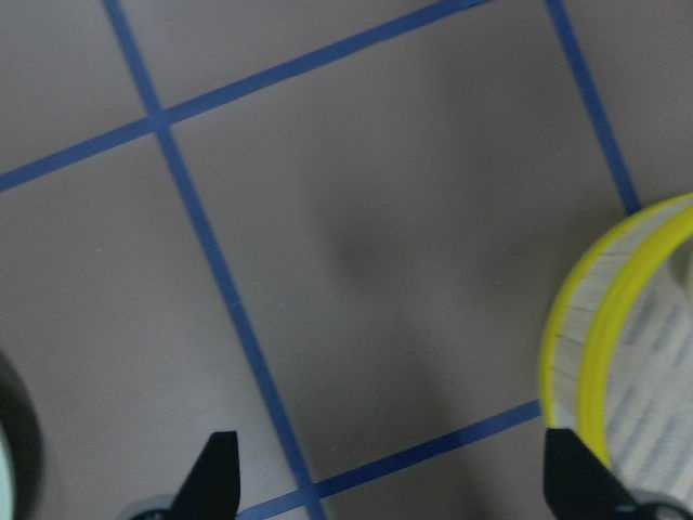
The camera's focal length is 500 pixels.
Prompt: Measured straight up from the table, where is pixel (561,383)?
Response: 3.2 centimetres

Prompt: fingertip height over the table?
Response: 13.7 centimetres

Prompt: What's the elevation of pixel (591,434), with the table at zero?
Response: 6.8 centimetres

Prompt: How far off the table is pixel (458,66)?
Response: 0.0 centimetres

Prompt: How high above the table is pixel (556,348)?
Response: 2.0 centimetres

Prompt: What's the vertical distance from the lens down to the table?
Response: 29.7 centimetres

